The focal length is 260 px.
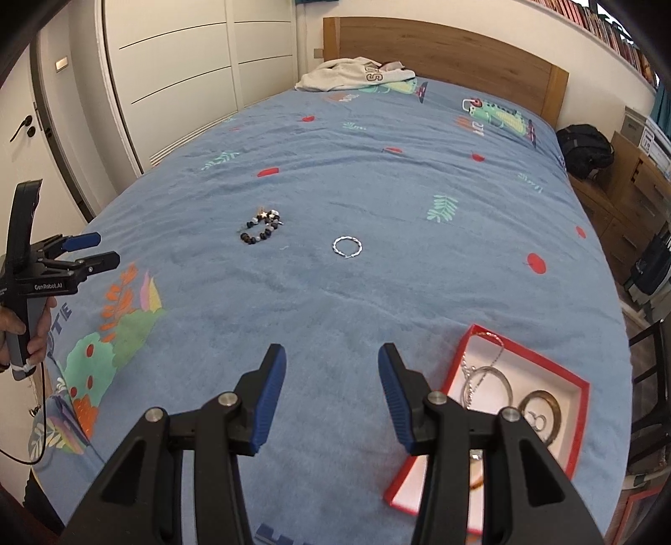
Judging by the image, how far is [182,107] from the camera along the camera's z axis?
2.908 ft

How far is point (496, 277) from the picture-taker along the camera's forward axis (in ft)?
1.079

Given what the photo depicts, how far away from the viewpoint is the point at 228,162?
0.549 metres

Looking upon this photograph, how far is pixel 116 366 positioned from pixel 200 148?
67.1cm

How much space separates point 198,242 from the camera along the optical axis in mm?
379

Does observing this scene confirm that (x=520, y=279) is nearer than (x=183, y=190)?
Yes

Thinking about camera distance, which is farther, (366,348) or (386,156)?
(386,156)

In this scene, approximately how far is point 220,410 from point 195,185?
0.565 metres

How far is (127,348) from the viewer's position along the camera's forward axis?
0.895 feet

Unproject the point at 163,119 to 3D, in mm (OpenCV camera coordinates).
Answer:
(-791, -769, 837)

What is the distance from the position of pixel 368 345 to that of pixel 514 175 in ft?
2.149

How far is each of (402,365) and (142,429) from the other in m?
0.099

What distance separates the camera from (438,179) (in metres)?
0.484

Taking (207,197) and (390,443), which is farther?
(207,197)

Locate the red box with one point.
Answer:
[581, 387]

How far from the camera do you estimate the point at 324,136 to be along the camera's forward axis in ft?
1.992

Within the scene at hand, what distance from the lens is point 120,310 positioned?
0.309 metres

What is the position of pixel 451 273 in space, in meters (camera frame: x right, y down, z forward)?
(0.167, -0.014, 0.333)
